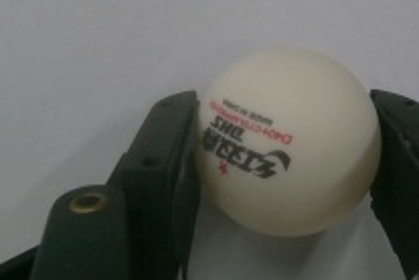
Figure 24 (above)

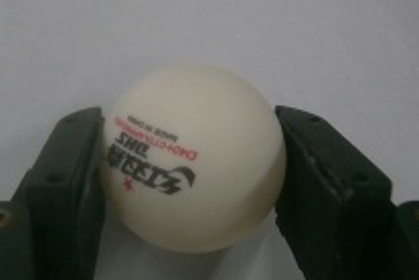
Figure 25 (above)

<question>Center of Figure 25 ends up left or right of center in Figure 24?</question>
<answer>right</answer>
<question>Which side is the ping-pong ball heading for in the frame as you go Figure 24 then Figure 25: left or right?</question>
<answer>left</answer>
